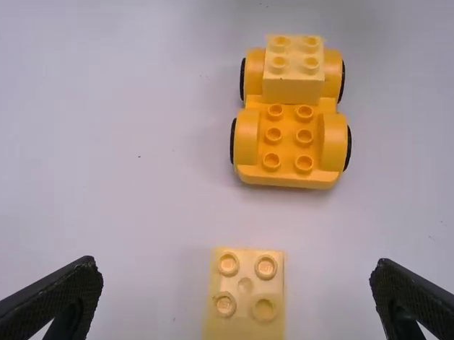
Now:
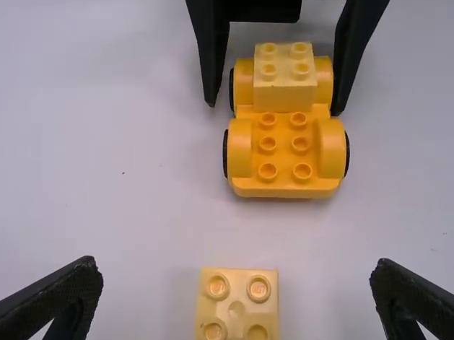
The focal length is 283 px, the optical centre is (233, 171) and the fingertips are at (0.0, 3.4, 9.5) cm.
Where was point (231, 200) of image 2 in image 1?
[236, 186]
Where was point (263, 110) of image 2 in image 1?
[271, 102]
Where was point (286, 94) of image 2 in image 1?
[294, 87]
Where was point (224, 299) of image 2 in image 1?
[234, 275]
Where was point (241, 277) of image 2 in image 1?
[250, 256]
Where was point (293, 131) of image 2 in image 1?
[298, 123]
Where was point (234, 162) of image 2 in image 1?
[241, 150]
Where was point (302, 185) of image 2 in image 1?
[303, 176]
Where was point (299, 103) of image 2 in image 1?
[306, 96]
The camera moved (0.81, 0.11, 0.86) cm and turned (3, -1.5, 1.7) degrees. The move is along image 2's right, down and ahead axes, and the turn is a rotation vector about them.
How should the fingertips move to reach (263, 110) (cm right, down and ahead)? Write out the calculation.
Match in image 1: (271, 102)
Lens distortion: small
Without the rotation = (271, 102) rotated by (-3, 1.5, -1.7) degrees = (276, 116)
Shift in x = 276 - 263 = 13 px
Pixels from centre = 276 - 233 = 43 px
Depth = (focal length * move right - pixels from centre * move ahead) / shift = (283 * 0.81 - 43 * 0.86) / 13 = (229.23 - 36.98) / 13 = 192.25 / 13 = 14.8 cm
Right of the camera = (x - centre x) * depth / focal length = (263 - 233) * 14.8 / 283 = 1.6 cm
Down from the camera = (y - centre y) * depth / focal length = (110 - 171) * 14.8 / 283 = -3.2 cm
Offset = (right, down, depth) - fingertips = (1.6, -3.2, 14.8) - (0.0, 3.4, 9.5) = (1.6, -6.6, 5.3) cm
Between the fingers? no
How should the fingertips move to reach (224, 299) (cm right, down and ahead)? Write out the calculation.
Match in image 1: (234, 275)
Lens distortion: small
Without the rotation = (234, 275) rotated by (-3, 1.5, -1.7) degrees = (245, 292)
Shift in x = 245 - 224 = 21 px
Pixels from centre = 245 - 233 = 12 px
Depth = (focal length * move right - pixels from centre * move ahead) / shift = (283 * 0.81 - 12 * 0.86) / 21 = (229.23 - 10.32) / 21 = 218.91 / 21 = 10.4 cm
Right of the camera = (x - centre x) * depth / focal length = (224 - 233) * 10.4 / 283 = -0.3 cm
Down from the camera = (y - centre y) * depth / focal length = (299 - 171) * 10.4 / 283 = 4.7 cm
Offset = (right, down, depth) - fingertips = (-0.3, 4.7, 10.4) - (0.0, 3.4, 9.5) = (-0.3, 1.3, 0.9) cm
Between the fingers? maybe
